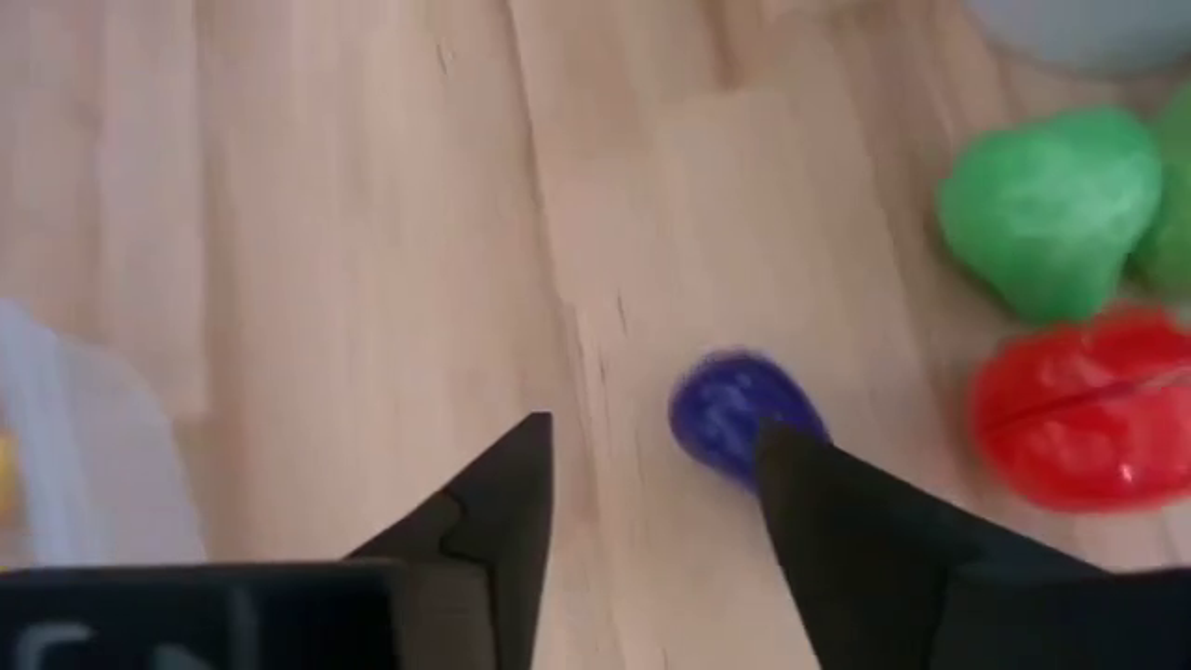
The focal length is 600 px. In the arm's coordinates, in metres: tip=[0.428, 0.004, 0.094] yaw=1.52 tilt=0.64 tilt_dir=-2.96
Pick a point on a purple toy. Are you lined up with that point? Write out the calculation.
Purple toy: pixel (739, 414)
Where the gripper would land if it went straight down: (670, 469)
Gap right in the image ≈ 0.021 m
Gap up in the image ≈ 0.013 m
Image right, in the arm's axes = (cos(yaw), sin(yaw)) = (cos(1.52), sin(1.52)) = (0.051, 0.999)
Image up, in the arm's axes = (-sin(yaw), cos(yaw)) = (-0.999, 0.051)
Move = gap right × image right + gap up × image up = 0.021 × (0.051, 0.999) + 0.013 × (-0.999, 0.051) = (-0.012, 0.022) m
New position = tip + move = (0.428, 0.004) + (-0.012, 0.022) = (0.416, 0.026) m
Length of the move = √((-0.012)² + 0.022²) = 0.025 m
Lined up (within 0.02 m)? 0.025 ≥ 0.02, so no
